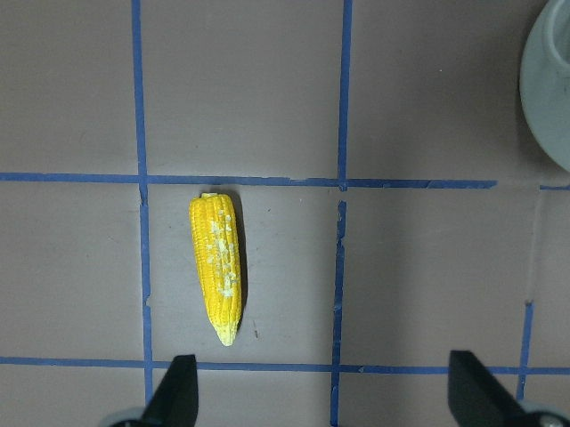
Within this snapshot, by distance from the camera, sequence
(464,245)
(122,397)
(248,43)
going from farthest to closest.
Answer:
(122,397), (464,245), (248,43)

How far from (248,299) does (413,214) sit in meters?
0.229

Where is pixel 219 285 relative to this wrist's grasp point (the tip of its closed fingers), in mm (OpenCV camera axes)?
(-93, 26, 320)

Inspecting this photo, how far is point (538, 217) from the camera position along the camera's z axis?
19.56 inches

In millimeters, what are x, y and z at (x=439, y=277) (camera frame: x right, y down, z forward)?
(186, 81, 510)

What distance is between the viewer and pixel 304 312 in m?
0.518

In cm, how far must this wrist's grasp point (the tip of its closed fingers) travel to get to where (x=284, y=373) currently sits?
40.0

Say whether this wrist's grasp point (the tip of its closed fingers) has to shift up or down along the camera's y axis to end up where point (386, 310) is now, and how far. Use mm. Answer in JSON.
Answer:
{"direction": "down", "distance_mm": 65}

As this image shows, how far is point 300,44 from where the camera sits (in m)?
0.469

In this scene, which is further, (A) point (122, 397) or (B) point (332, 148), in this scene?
(A) point (122, 397)

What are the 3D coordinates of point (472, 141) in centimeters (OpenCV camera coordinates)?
(21.6, -8.3, 48.4)

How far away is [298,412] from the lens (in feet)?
1.768

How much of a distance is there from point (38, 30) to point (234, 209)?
0.994 feet

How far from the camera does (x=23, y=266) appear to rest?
513 millimetres

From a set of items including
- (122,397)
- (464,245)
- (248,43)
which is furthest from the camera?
(122,397)

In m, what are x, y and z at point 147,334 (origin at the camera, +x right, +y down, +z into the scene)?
(-0.181, 0.156, 0.525)

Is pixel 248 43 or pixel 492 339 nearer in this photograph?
pixel 248 43

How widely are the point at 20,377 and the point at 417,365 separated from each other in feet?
1.693

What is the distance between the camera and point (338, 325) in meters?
0.520

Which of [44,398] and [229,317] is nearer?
[229,317]

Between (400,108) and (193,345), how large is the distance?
0.388 meters

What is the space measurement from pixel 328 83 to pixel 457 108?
0.502 ft

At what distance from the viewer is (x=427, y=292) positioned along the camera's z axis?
51.2 cm

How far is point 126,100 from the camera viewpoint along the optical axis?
0.481 m

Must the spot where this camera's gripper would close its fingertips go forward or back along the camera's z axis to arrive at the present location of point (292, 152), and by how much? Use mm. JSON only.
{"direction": "forward", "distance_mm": 328}

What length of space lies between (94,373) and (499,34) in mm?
643

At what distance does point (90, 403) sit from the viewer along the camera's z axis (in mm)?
540
